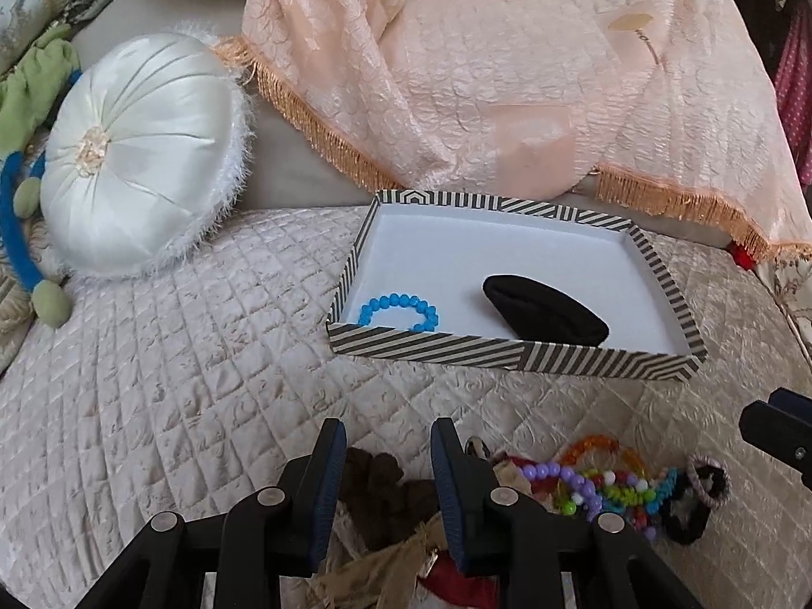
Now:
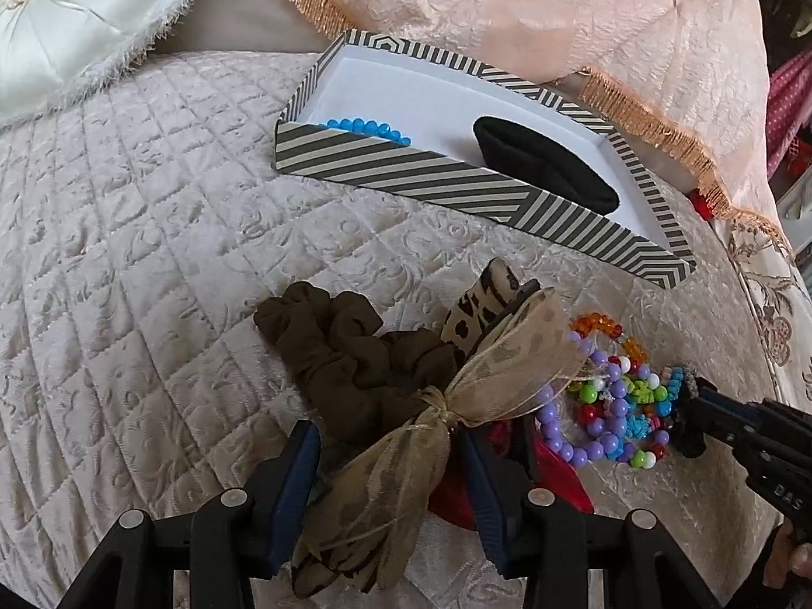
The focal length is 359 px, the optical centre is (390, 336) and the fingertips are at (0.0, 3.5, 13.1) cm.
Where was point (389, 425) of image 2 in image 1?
[391, 542]
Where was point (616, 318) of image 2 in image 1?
[618, 432]
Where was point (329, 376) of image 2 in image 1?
[365, 510]
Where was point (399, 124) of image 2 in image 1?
[426, 293]
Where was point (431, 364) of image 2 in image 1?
[429, 505]
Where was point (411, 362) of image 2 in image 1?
[416, 503]
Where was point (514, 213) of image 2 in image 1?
[519, 362]
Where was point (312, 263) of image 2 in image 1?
[362, 428]
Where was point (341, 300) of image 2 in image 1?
[376, 461]
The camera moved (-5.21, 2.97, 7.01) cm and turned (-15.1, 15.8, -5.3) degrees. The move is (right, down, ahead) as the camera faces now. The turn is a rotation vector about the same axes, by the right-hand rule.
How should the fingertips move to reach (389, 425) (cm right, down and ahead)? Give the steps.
Match in image 1: (391, 542)
Lens distortion: significant, but it mostly cancels in the depth
Corrected for the turn = (391, 542) rotated by (15.1, -15.8, 5.3) degrees = (280, 431)
Shift in x = 280 − 389 = -109 px
Pixels from centre = 280 − 390 = -110 px
Depth = (focal length × move right − pixels from centre × move ahead) ÷ shift = (359 × (-5.21) − (-110) × 7.01) ÷ (-109) = (-1870.39 − (-771.1)) ÷ (-109) = -1099.29 ÷ (-109) = 10.1 cm
Right of the camera = (x − centre x) × depth ÷ focal length = (389 − 390) × 10.1 ÷ 359 = 0.0 cm
Down from the camera = (y − centre y) × depth ÷ focal length = (425 − 336) × 10.1 ÷ 359 = 2.5 cm
From the fingertips = (right, down, depth) − fingertips = (0.0, 2.5, 10.1) − (0.0, 3.5, 13.1) = (0.0, -1.0, -3.0) cm
If I closed now, would that point be between the fingertips? maybe
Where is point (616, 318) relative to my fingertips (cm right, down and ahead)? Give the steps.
Match in image 1: (618, 432)
Lens distortion: significant, but it mostly cancels in the depth
Corrected for the turn = (618, 432) rotated by (15.1, -15.8, 5.3) degrees = (487, 343)
Shift in x = 487 − 616 = -129 px
Pixels from centre = 487 − 390 = 97 px
Depth = (focal length × move right − pixels from centre × move ahead) ÷ shift = (359 × (-5.21) − 97 × 7.01) ÷ (-129) = (-1870.39 − 679.97) ÷ (-129) = -2550.36 ÷ (-129) = 19.8 cm
Right of the camera ≈ 14.6 cm
Down from the camera ≈ -1.2 cm
From the fingertips = (right, down, depth) − fingertips = (14.6, -1.2, 19.8) − (0.0, 3.5, 13.1) = (14.6, -4.7, 6.7) cm
If I closed now, would that point be between the fingertips? no
